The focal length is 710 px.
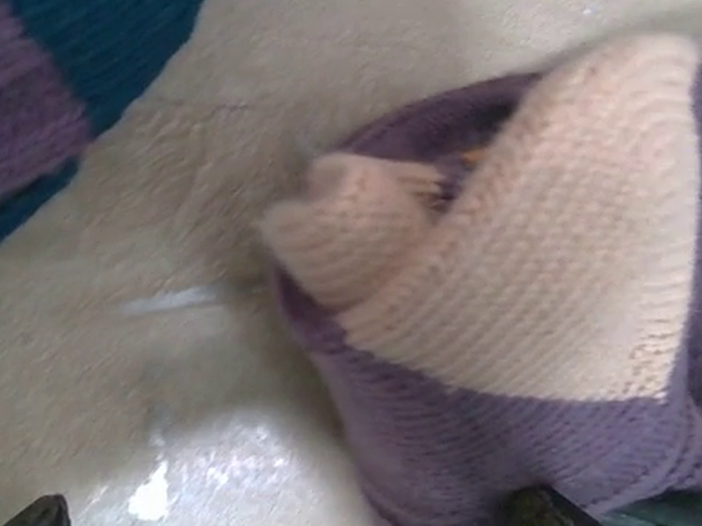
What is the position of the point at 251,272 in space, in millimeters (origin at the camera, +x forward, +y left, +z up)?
(110, 16, -2)

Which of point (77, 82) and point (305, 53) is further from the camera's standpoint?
point (305, 53)

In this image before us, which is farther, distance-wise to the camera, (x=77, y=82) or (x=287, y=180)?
(x=287, y=180)

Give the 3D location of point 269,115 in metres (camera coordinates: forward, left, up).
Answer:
(0.107, 0.013, 0.022)

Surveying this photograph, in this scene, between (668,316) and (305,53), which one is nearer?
(668,316)

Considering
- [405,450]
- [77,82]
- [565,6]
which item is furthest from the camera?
[565,6]

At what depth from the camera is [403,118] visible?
11.0cm

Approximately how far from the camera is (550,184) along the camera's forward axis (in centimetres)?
7.6

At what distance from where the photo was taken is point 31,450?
0.317 ft

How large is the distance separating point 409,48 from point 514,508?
0.07 metres

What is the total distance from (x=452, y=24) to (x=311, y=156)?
0.04 metres

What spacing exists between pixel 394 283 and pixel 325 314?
0.39 inches

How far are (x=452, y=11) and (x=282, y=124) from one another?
0.04 metres

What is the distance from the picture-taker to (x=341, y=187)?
82 millimetres

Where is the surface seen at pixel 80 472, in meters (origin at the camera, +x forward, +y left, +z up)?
(0.101, 0.040, -0.031)

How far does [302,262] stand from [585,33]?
86 mm

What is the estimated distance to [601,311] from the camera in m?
0.08

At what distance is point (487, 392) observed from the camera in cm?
8.5

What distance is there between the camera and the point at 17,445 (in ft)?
0.31

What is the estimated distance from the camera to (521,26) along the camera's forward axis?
0.13 m

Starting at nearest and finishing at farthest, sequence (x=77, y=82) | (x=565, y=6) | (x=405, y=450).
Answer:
(x=77, y=82) < (x=405, y=450) < (x=565, y=6)

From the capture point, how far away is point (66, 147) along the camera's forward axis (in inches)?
2.75

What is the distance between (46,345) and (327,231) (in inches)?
1.77
